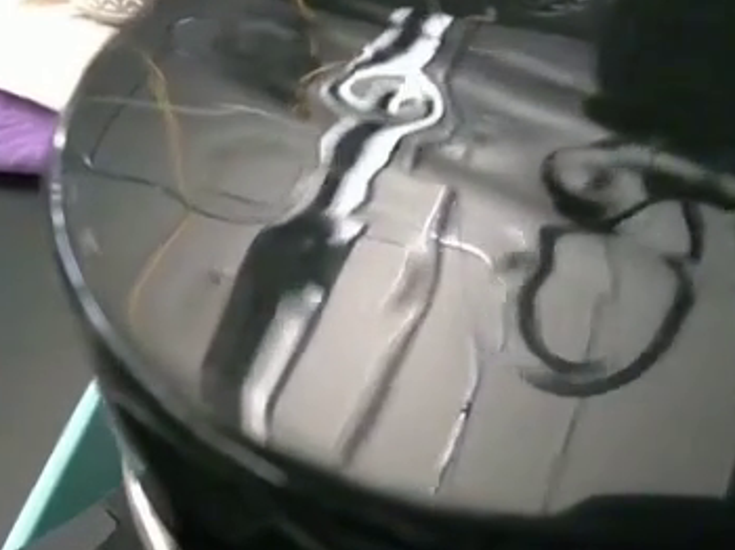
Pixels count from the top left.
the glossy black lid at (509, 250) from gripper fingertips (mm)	52
